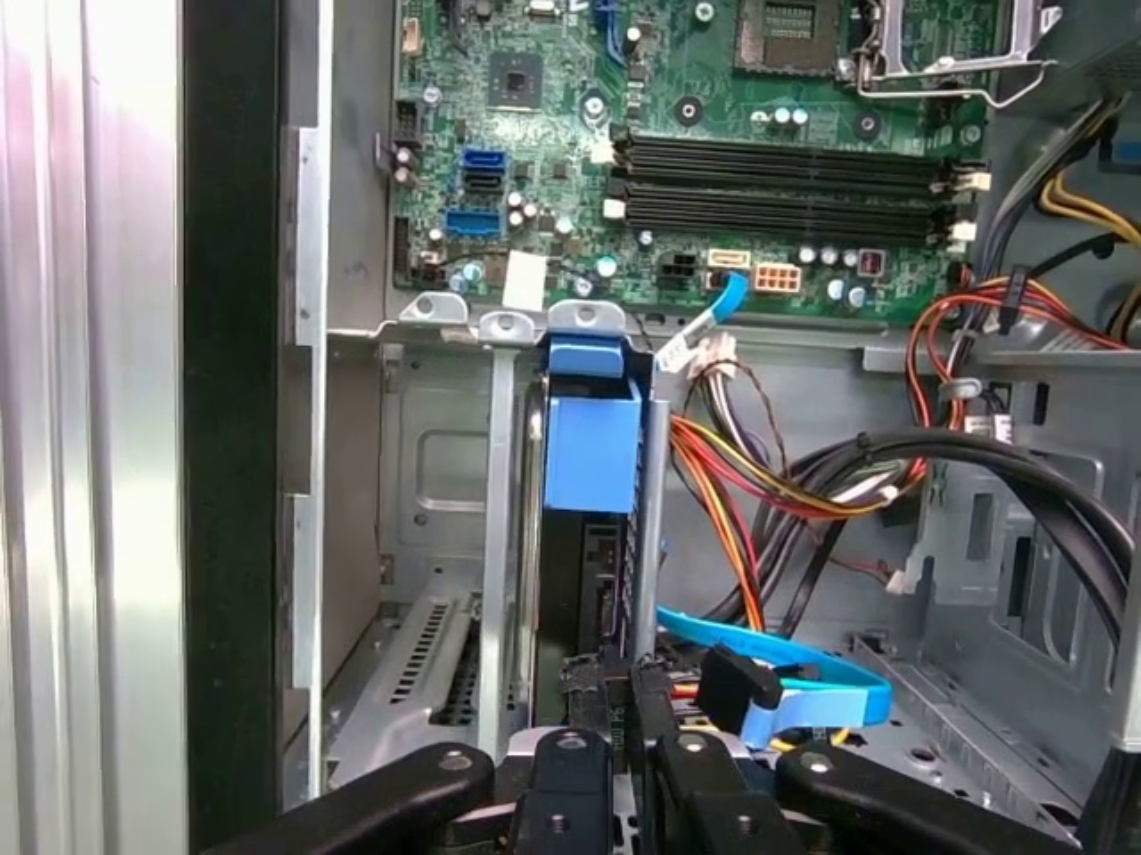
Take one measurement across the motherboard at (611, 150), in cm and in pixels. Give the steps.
Real size ≈ 24.1 cm
Edge pixels: (391, 141), (981, 166)
Size in the image = √((981 - 391)² + (166 - 141)²) = 591 px
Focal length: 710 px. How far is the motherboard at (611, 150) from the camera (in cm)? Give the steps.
Distance from the camera = focal length × real size / size in the image = 710 × 24.1 / 591 = 29.0 cm
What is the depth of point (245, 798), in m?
0.154
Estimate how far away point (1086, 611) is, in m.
0.225
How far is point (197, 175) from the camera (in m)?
0.139
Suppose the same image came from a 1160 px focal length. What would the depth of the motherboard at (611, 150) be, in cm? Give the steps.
Distance from the camera = focal length × real size / size in the image = 1160 × 24.1 / 591 = 47.3 cm
